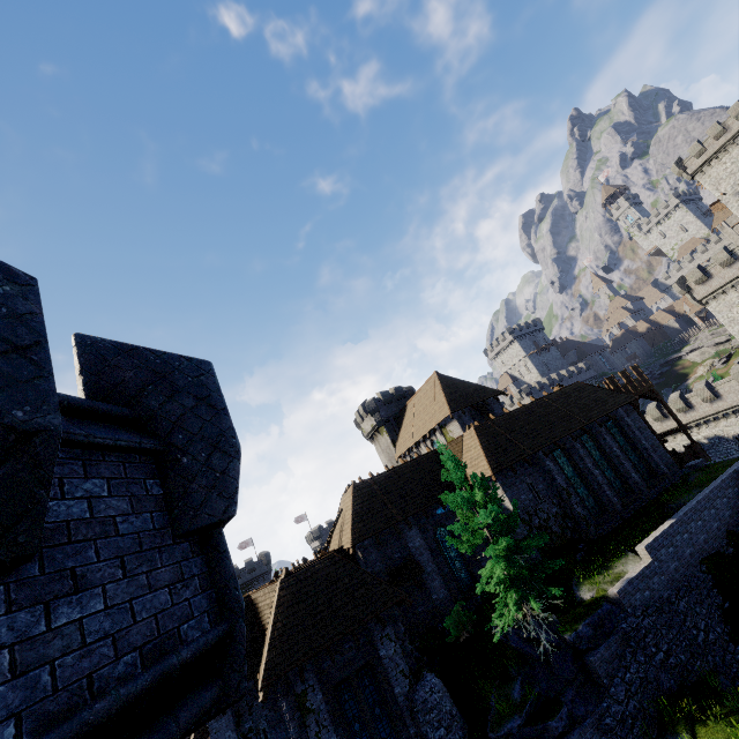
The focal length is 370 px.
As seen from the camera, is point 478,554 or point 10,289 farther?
point 478,554

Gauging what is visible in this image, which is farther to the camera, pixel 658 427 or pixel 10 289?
pixel 658 427

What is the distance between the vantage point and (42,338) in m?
2.32

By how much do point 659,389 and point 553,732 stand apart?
81757 mm

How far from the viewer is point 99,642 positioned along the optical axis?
2.26m

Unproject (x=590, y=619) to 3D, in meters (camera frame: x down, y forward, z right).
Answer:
(10.86, 16.05, 9.60)

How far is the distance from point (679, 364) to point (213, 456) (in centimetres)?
9663

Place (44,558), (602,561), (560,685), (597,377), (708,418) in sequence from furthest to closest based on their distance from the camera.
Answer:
(597,377), (708,418), (602,561), (560,685), (44,558)

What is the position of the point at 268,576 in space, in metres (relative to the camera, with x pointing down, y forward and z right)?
(34.66, 61.78, -16.89)

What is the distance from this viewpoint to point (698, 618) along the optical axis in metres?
16.8

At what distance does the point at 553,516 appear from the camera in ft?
74.3

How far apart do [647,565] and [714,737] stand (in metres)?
6.36

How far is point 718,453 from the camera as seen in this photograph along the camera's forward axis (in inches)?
1677

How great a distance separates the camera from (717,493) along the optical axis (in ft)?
69.3

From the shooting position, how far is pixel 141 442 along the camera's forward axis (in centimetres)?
329

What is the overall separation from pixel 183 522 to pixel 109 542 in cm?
72

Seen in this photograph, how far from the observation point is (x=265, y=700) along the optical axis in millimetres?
14562

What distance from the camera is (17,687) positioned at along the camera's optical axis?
181cm

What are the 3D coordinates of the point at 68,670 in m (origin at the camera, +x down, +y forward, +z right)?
(1.66, 2.04, -1.66)

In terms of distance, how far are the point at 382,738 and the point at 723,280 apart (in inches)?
2219

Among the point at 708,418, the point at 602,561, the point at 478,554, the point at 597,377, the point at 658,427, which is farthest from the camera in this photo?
the point at 597,377

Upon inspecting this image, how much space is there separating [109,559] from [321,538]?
2768 inches
